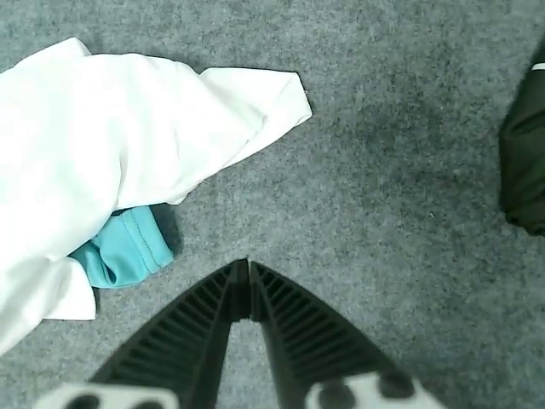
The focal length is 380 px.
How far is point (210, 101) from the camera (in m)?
0.227
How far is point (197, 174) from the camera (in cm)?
23.9
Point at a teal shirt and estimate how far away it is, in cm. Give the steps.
Location: (127, 254)
Edge pixels: (105, 224), (140, 281)
Size in the image = sqrt((140 - 105)^2 + (281 - 224)^2) = 67 px
True size: about 4.2 cm
Depth = focal length * true size / size in the image = 380 * 4.2 / 67 = 23.8 cm
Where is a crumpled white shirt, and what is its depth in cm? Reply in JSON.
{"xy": [101, 145], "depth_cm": 22.4}
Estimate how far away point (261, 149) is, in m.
0.251
